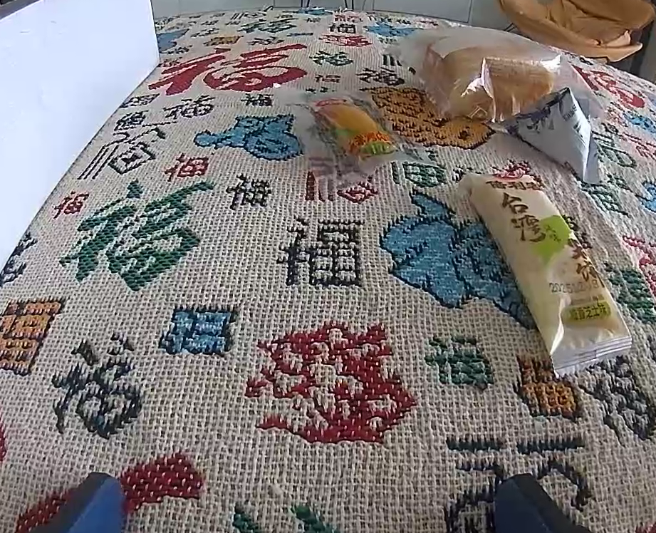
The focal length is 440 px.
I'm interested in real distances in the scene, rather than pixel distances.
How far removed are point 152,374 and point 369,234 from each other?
9.8 centimetres

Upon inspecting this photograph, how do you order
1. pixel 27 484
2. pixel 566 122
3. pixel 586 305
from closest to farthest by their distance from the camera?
pixel 27 484
pixel 586 305
pixel 566 122

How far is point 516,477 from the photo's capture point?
0.093m

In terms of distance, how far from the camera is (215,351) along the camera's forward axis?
13.2 cm

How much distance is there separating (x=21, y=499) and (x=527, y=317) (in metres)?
0.179

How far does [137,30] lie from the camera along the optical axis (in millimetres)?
283

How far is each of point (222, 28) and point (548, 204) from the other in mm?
409

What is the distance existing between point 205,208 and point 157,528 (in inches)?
5.10

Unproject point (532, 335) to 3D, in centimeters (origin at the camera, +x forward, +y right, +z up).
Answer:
(14.2, 7.3, -2.2)

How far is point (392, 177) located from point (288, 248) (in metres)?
0.071

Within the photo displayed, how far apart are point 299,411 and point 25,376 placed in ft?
0.316

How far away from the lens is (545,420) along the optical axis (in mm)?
118

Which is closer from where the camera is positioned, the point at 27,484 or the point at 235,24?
the point at 27,484

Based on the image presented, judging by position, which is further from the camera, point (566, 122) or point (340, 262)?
point (566, 122)

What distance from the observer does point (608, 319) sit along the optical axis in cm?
13.2

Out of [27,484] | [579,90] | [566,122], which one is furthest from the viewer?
[579,90]

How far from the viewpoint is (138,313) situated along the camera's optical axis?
0.466ft

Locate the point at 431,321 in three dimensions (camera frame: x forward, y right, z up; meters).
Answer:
(0.144, 0.035, -0.018)

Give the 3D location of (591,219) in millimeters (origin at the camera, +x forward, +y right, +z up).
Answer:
(197, 134, 30)

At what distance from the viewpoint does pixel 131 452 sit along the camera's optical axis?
0.107m

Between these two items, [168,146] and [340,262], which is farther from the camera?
[168,146]

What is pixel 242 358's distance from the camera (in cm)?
13.1

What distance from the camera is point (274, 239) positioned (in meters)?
0.170
